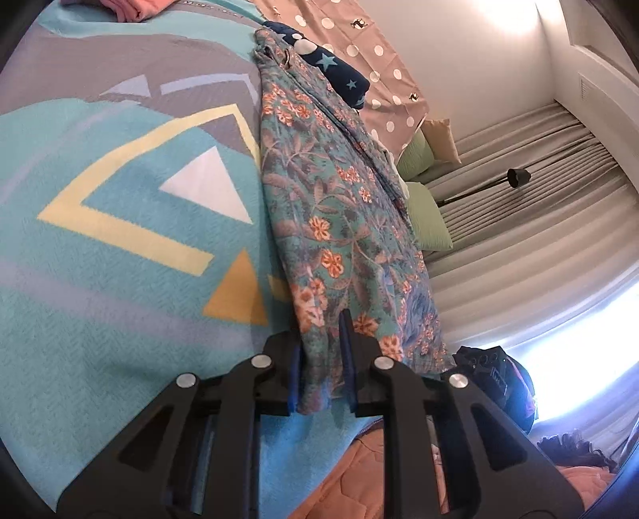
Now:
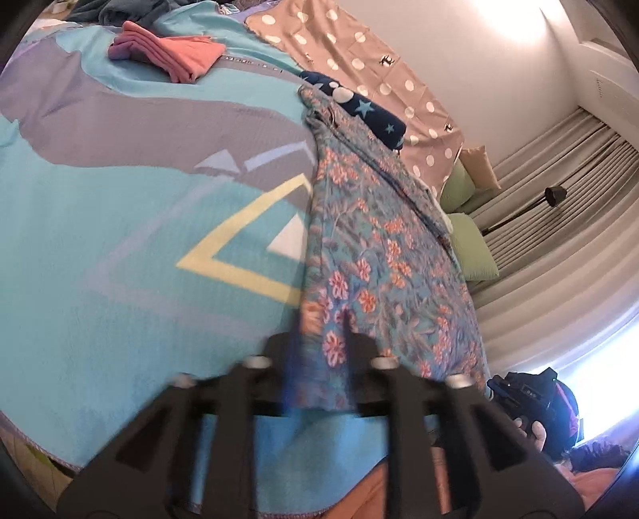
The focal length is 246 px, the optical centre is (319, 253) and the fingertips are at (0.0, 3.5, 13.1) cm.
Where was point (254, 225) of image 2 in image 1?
[148, 157]
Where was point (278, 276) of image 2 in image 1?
[170, 228]
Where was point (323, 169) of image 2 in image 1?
[270, 105]
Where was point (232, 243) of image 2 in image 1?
[111, 182]
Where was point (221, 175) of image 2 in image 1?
[125, 100]
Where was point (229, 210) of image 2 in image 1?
[120, 140]
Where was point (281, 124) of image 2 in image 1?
[223, 57]
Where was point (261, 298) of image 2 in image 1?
[141, 261]
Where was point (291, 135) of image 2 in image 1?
[232, 67]
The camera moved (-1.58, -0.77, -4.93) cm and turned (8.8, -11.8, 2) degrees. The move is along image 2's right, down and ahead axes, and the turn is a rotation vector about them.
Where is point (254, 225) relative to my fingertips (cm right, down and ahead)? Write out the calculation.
Match in image 1: (148, 157)
Lens distortion: too large to triangulate
Depth by eye ≈ 15.1 cm
Right of the camera = (x - centre x) * depth / focal length = (254 - 319) * 15.1 / 246 = -4.0 cm
Down from the camera = (y - centre y) * depth / focal length = (225 - 253) * 15.1 / 246 = -1.7 cm
Offset = (right, down, depth) - fingertips = (-4.0, -1.7, 15.1) - (0.0, 3.5, 13.1) = (-4.0, -5.2, 2.0) cm
If I closed now, would that point be between the fingertips? no
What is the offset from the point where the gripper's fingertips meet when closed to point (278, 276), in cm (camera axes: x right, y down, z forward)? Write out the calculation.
Match in image 1: (170, 228)
Lens distortion: too large to triangulate
Depth by eye ≈ 14.1 cm
Right of the camera = (x - centre x) * depth / focal length = (278 - 319) * 14.1 / 246 = -2.4 cm
Down from the camera = (y - centre y) * depth / focal length = (276 - 253) * 14.1 / 246 = 1.3 cm
Offset = (right, down, depth) - fingertips = (-2.4, 1.3, 14.1) - (0.0, 3.5, 13.1) = (-2.4, -2.2, 1.0) cm
If I closed now, would that point be between the fingertips? no
